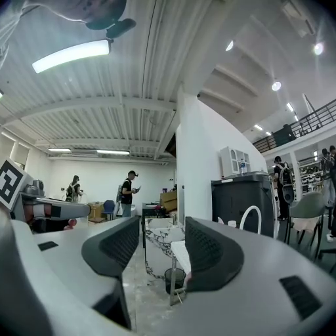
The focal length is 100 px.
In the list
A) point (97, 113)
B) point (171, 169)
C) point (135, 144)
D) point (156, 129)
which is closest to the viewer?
point (97, 113)

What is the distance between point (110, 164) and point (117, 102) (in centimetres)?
335.0

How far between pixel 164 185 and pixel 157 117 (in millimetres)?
3160

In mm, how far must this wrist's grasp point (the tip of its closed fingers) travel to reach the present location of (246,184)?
921

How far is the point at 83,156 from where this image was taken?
3577mm

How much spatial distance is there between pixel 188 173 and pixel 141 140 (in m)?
2.539

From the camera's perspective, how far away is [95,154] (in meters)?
3.498

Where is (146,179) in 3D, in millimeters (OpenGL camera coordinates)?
(-970, -526, -4423)

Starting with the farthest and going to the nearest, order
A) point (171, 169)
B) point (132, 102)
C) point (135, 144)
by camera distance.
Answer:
1. point (171, 169)
2. point (135, 144)
3. point (132, 102)

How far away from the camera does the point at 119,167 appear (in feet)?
13.836

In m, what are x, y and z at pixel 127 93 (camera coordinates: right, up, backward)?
(-0.721, 1.372, -1.480)

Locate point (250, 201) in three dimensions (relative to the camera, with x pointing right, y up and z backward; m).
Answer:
(0.680, -0.274, -0.666)

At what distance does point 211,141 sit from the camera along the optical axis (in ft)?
7.911

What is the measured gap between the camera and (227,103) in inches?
199.29

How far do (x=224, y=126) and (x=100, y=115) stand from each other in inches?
137.82

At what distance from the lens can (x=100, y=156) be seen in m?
3.910

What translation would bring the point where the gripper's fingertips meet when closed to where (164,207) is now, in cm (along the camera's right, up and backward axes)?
(-6.1, -82.3, -198.9)

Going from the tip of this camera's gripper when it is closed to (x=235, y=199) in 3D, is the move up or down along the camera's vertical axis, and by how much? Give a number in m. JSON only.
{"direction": "down", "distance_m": 0.234}

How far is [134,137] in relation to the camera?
300.9 cm

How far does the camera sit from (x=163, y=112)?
2.053 metres

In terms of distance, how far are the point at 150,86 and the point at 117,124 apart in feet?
4.629

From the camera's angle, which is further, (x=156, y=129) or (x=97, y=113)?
(x=156, y=129)

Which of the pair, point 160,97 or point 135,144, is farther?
point 135,144

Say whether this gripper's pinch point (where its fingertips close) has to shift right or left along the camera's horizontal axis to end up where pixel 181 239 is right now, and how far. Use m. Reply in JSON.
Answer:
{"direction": "right", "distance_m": 0.175}

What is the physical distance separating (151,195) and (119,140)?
8.837 feet

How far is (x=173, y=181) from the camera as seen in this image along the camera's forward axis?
15.535 ft

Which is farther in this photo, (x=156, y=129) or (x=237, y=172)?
(x=156, y=129)
